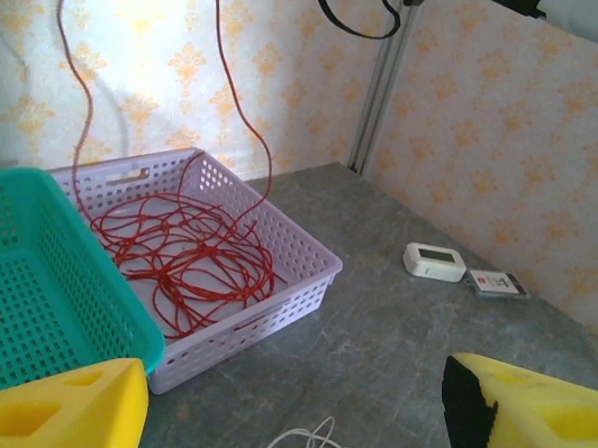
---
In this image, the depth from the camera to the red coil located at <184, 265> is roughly 593 mm.
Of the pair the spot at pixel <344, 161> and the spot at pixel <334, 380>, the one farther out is the spot at pixel <344, 161>.
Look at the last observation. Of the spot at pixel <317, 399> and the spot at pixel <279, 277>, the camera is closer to the spot at pixel <317, 399>.
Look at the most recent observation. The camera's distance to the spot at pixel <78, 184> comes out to 599 mm.
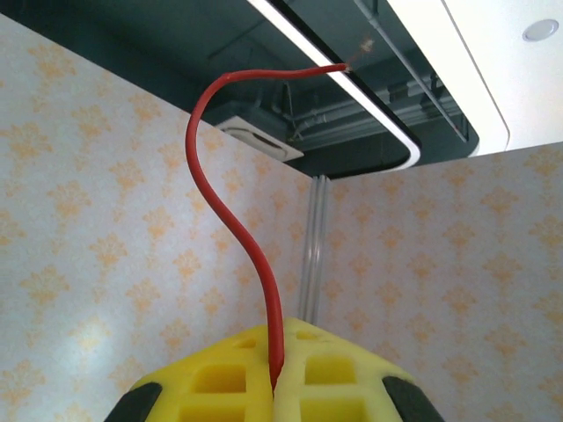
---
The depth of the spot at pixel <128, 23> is 2963 mm.
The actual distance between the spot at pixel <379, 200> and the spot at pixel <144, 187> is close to 513 mm.
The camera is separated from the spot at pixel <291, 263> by 837 mm.
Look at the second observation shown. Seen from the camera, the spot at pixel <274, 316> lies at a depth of 84 mm.
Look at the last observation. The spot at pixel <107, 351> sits 522 mm from the camera.
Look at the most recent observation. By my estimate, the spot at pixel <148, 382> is 63 mm from the camera.
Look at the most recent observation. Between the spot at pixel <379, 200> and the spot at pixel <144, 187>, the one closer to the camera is the spot at pixel <144, 187>.
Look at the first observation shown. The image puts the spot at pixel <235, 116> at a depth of 733 mm.
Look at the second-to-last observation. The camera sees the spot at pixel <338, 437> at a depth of 446 mm.
